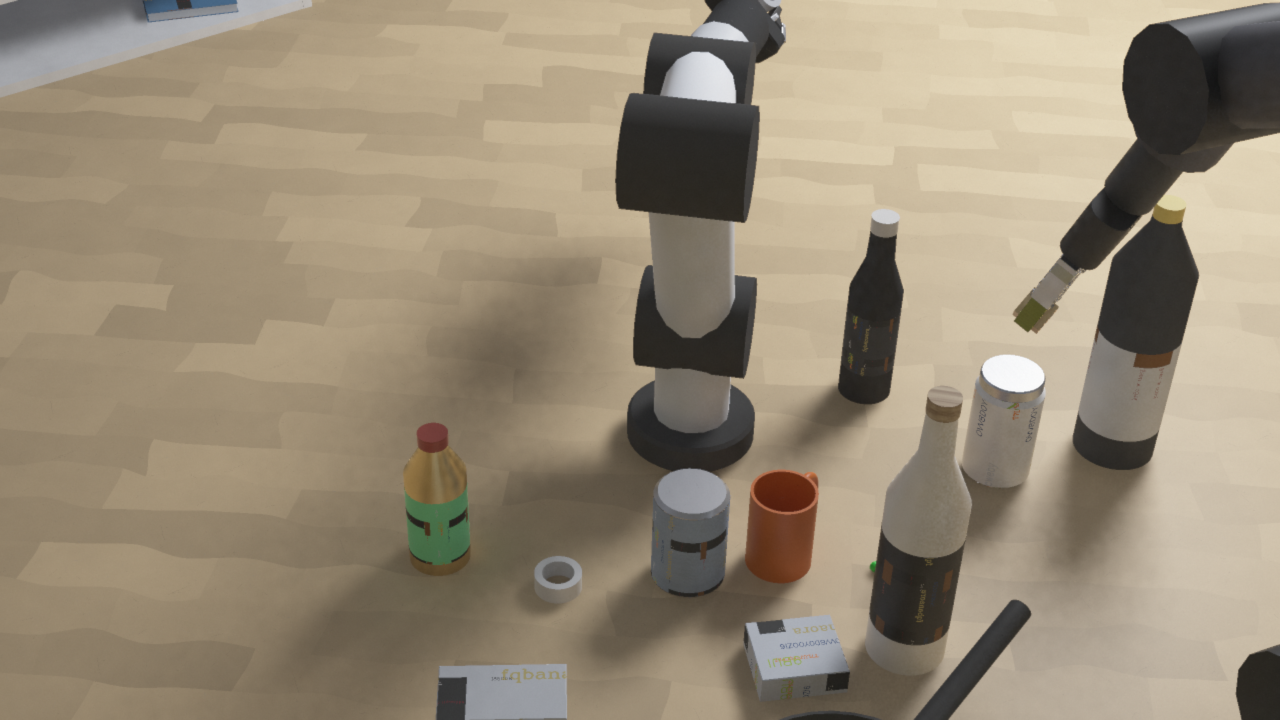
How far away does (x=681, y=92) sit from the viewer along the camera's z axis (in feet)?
5.386

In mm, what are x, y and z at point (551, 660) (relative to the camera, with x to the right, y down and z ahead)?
(-83, 283, 1593)

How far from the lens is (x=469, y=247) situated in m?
2.168

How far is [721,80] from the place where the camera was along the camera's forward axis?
69.44 inches

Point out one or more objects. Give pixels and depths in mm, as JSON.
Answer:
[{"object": "box", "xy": [795, 658], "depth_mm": 1562}, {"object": "can", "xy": [689, 532], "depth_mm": 1608}]

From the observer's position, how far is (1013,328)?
2049mm

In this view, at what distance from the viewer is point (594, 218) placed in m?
2.232

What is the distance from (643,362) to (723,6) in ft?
1.626

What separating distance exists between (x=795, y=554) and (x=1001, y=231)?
0.743 metres

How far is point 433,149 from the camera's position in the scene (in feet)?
7.778

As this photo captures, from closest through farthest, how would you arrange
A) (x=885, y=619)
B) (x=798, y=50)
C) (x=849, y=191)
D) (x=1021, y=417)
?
(x=885, y=619)
(x=1021, y=417)
(x=849, y=191)
(x=798, y=50)

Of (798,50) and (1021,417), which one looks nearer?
(1021,417)

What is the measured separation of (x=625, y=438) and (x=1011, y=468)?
16.37 inches

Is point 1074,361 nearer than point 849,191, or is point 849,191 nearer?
point 1074,361

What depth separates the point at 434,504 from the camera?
63.99 inches

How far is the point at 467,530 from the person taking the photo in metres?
1.676

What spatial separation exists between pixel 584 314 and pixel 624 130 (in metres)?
0.585

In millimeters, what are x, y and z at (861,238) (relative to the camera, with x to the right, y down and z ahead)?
(289, -158, 2207)
